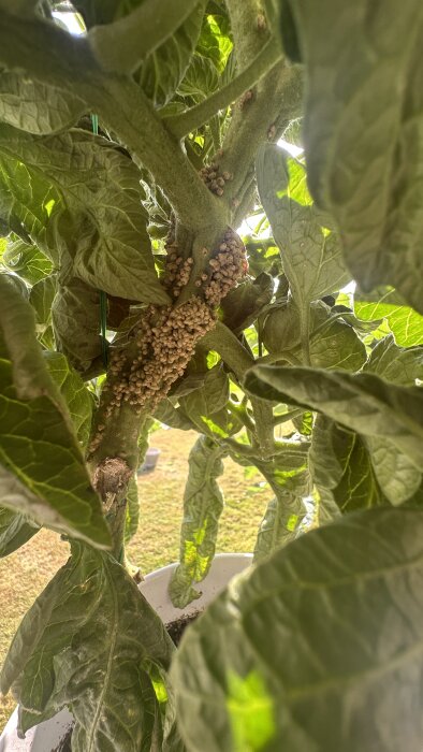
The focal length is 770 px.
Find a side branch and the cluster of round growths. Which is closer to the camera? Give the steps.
Side branch: pixel (225, 92), depth ≈ 22.0 cm
Cluster of round growths: pixel (172, 331), depth ≈ 27.4 cm
Comparison: 22.0 < 27.4
Closer: side branch
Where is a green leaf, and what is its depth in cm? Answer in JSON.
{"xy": [199, 520], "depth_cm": 44.2}
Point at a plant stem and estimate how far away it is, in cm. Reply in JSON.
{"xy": [239, 370], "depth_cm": 30.5}
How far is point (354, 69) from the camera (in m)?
0.15
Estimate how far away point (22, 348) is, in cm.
19.5
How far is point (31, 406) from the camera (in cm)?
20.0
